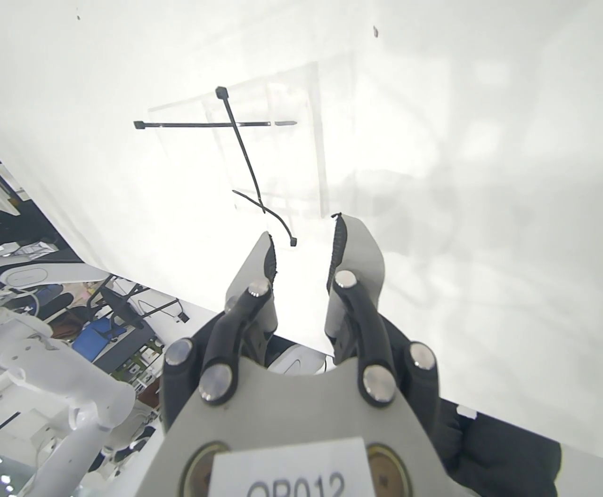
I need to know if the spot at pixel column 399, row 124 is closer than 22 centimeters to the camera. Answer: Yes
camera to the spot at pixel column 497, row 216 distance pls Answer: 11.4 centimeters
How far apart are the spot at pixel column 203, row 148 and the spot at pixel column 409, row 137 in real space, point to point? Answer: 16.1 centimeters
Do you think the spot at pixel column 311, row 286 or the spot at pixel column 245, row 161 is closer to the camera? Answer: The spot at pixel column 245, row 161
